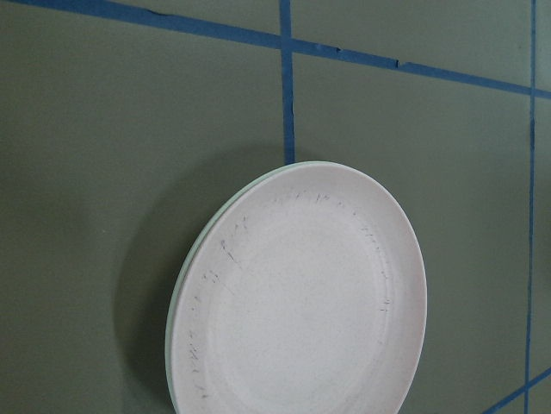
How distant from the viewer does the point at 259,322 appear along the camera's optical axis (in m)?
0.281

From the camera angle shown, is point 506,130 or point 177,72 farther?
point 506,130

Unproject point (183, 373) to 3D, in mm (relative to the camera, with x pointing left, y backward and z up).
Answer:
(55, -238, -97)

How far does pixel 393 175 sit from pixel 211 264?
7.80 inches

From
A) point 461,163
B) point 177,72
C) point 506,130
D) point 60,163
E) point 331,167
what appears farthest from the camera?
point 506,130

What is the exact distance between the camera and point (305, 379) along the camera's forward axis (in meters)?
0.305

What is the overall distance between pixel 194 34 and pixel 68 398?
23.0 cm

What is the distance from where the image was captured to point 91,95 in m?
0.225

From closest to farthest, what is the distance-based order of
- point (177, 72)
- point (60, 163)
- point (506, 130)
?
point (60, 163) → point (177, 72) → point (506, 130)

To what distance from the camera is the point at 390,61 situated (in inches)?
13.99

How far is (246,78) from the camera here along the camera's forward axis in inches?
10.95

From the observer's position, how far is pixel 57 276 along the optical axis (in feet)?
0.722

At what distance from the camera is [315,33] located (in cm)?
30.9

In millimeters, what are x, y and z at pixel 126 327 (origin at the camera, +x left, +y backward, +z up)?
(90, -241, -71)

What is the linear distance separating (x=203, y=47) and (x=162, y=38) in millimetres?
27

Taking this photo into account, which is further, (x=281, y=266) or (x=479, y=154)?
(x=479, y=154)

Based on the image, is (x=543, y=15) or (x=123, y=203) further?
(x=543, y=15)

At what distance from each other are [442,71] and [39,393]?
419 millimetres

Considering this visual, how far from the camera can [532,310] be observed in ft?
1.738

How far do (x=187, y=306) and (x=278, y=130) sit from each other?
0.140 meters

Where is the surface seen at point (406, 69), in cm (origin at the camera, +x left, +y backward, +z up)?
(-12.0, -36.8, 12.8)

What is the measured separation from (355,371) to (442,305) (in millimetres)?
143

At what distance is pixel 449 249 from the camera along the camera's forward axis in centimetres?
41.9
